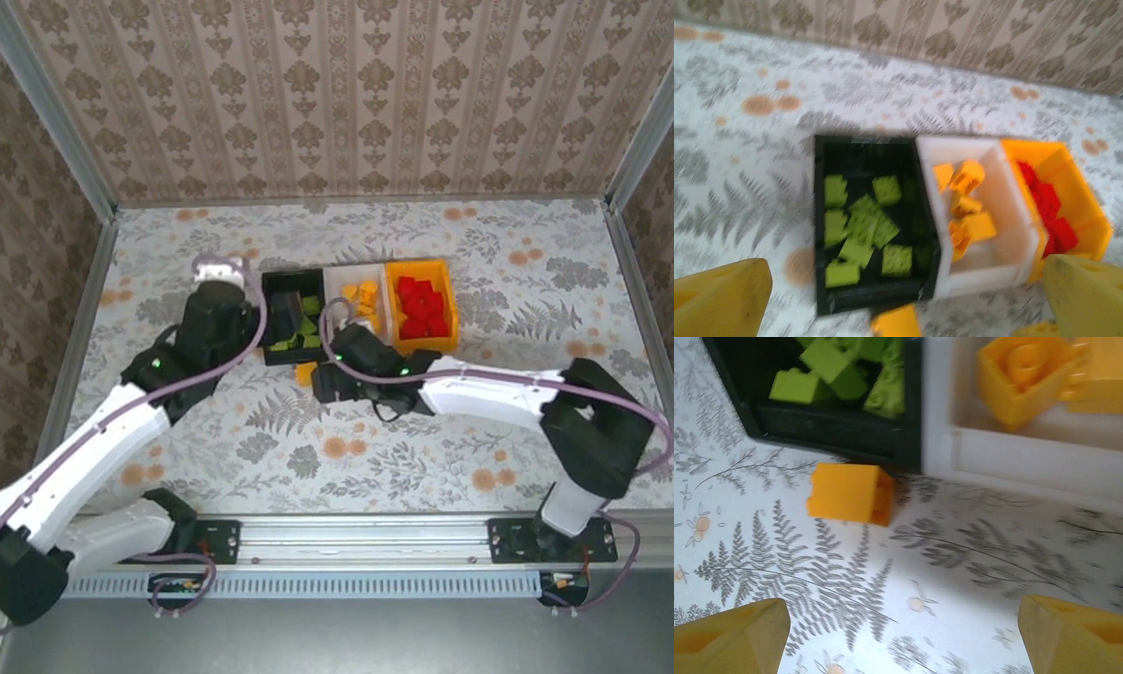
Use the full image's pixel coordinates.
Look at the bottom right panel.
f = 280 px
> Report the distance the white bin at pixel (1011, 453) lies ahead of the fingertips along the gripper's heading. Use cm.
4.9 cm
> Need the left-right offset of the black bin at pixel (836, 435) wrt the fingertips. Use cm.
left 3.6 cm
> Robot self-check: advance 4.4 cm in gripper direction; still short of the black bin at pixel (836, 435)? Answer yes or no.
yes
> Tell me the horizontal and vertical moves to align the end effector with the white bin at pixel (1011, 453). Use cm.
right 4.8 cm and up 4.2 cm
